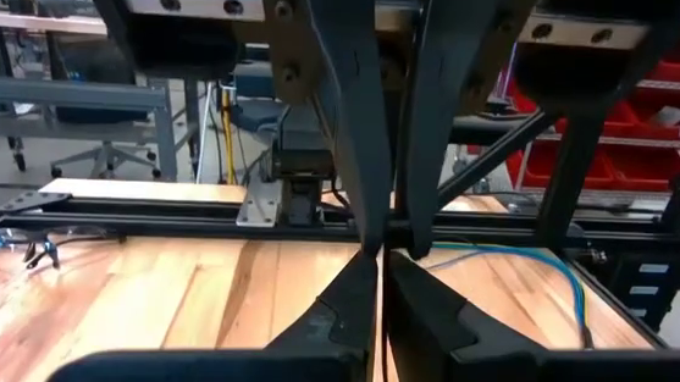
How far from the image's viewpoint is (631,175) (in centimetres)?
220.8

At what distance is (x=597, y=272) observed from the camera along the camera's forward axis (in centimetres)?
58.1

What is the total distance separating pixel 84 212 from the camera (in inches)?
21.13

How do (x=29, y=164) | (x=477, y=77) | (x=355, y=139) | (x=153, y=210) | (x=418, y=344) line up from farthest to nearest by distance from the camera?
(x=29, y=164) > (x=153, y=210) > (x=477, y=77) > (x=355, y=139) > (x=418, y=344)

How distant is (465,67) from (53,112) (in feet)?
9.239

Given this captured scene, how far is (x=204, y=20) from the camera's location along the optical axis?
135 millimetres

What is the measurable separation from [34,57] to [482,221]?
2.999 meters

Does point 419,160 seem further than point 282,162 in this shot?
No

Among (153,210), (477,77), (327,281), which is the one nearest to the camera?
(477,77)

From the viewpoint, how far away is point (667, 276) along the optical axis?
1.910 feet

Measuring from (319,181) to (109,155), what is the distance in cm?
263.3

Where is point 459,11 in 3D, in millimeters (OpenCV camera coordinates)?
(30, -45, 99)

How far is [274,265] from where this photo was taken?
18.80 inches

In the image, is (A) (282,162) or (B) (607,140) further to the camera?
(B) (607,140)

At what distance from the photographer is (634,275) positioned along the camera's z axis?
1.902 ft

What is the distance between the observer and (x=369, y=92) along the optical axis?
0.313 feet

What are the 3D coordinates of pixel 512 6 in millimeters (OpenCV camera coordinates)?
(49, -52, 112)

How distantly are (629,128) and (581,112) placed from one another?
8.074ft

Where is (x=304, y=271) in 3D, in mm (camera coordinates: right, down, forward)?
(-42, 96, 469)

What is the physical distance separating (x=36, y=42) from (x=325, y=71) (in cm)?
316.3

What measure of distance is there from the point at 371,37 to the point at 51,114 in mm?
2810

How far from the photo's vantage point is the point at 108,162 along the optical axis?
2648 mm

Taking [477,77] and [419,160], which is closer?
[419,160]
